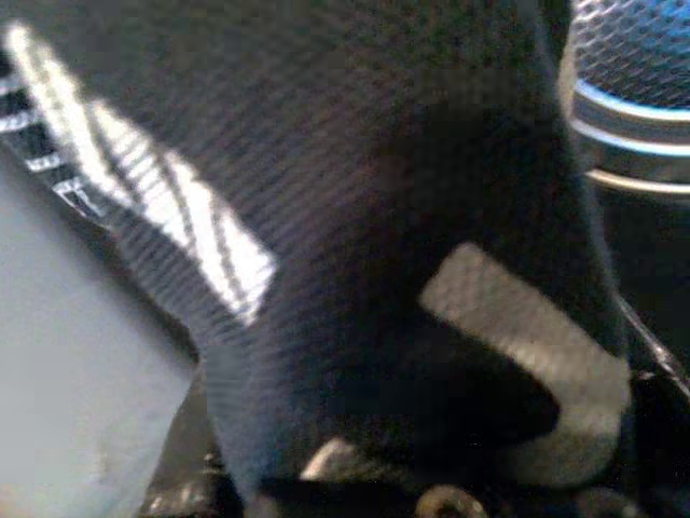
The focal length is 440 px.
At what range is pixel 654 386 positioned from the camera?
6.5 cm

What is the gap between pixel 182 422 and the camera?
69 mm

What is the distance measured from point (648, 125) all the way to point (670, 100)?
24mm

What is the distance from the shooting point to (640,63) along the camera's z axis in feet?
1.245

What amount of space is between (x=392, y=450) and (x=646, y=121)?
445 mm

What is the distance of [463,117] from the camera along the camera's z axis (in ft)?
0.184

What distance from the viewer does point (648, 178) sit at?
1.263 feet

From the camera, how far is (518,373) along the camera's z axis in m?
0.057

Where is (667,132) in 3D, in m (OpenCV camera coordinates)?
(0.281, -0.106, 0.379)

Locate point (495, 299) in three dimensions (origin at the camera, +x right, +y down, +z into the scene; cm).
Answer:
(1.9, 0.6, 5.6)

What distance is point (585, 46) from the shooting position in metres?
0.393

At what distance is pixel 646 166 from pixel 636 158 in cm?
1.1

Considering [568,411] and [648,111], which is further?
[648,111]

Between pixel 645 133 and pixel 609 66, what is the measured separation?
68mm

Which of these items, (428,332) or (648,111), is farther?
(648,111)

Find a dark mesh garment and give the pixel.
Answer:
(356,270)

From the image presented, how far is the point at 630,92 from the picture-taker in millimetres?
390
